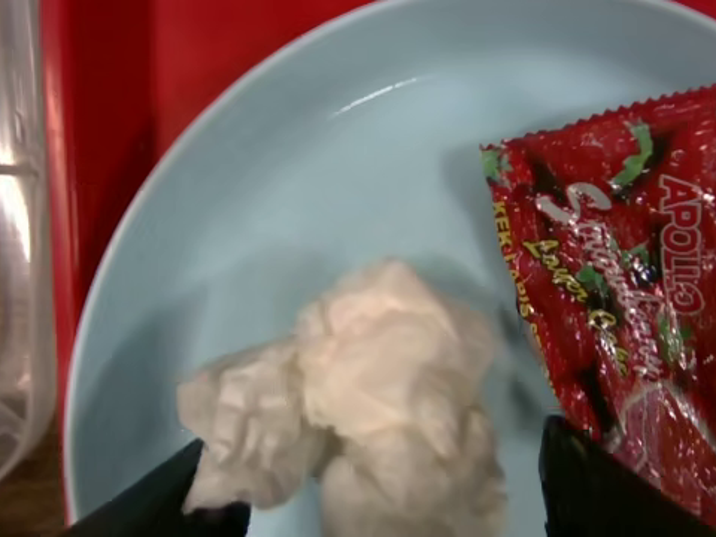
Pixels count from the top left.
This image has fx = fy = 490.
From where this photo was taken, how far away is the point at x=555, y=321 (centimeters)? 10.6 cm
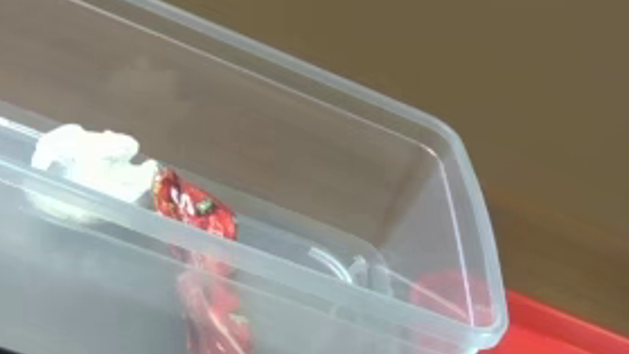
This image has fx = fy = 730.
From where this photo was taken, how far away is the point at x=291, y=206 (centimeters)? 43.2 cm
